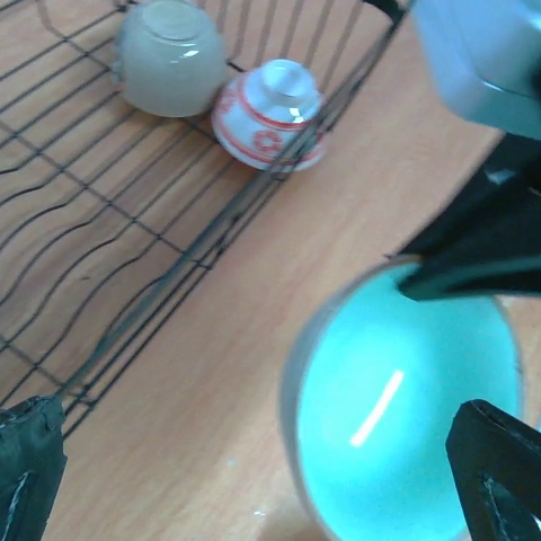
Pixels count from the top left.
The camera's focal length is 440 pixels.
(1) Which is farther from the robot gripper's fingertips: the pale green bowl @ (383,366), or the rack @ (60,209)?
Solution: The rack
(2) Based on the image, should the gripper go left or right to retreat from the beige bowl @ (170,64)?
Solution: Right
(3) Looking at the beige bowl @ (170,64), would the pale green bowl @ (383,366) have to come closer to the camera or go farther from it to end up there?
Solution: Farther
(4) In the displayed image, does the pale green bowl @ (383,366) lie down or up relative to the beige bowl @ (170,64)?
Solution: Down
